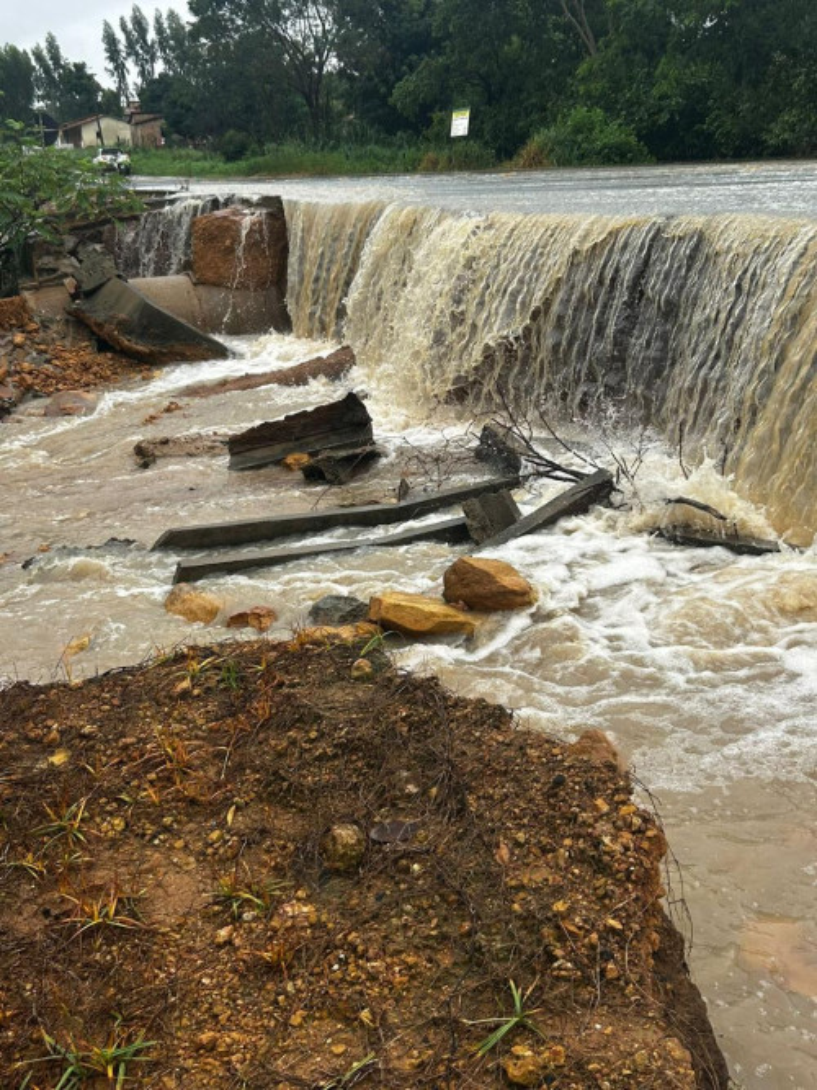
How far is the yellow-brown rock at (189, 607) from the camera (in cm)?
544.1
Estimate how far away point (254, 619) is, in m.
5.22
